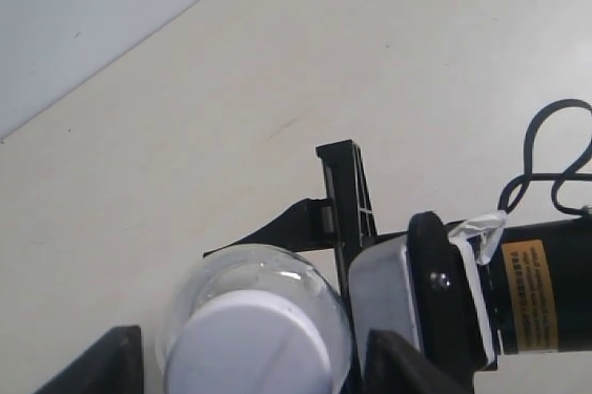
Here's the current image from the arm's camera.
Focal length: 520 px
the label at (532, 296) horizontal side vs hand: Right.
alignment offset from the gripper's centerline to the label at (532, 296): Right: 0.10m / down: 0.02m.
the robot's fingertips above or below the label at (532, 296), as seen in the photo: Below.
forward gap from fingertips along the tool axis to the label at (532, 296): 0.08m.
